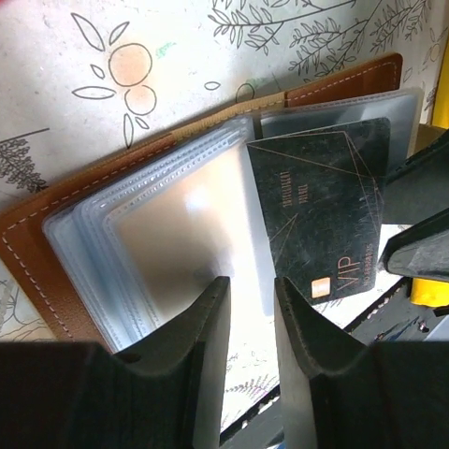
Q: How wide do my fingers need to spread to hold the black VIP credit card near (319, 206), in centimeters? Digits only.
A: 4.6
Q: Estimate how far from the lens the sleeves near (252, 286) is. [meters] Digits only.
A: 0.168
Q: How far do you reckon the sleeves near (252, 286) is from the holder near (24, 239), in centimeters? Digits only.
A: 9.0
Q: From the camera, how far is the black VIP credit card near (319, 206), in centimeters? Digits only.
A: 15.2
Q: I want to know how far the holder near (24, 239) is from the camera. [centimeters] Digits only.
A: 10.2
